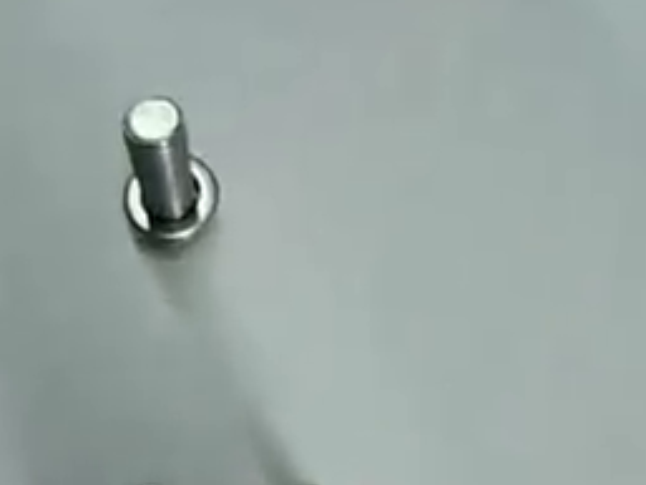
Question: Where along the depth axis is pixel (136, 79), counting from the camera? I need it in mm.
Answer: That's 229 millimetres.

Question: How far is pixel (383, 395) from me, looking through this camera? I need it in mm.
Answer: Roughly 191 millimetres.

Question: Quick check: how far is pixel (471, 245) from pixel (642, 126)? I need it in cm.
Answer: Close to 15.9 centimetres.

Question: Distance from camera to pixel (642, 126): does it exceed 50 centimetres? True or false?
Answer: False.

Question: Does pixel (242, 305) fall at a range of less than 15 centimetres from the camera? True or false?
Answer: False.

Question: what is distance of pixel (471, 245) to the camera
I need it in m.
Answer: I'd say 0.222 metres.

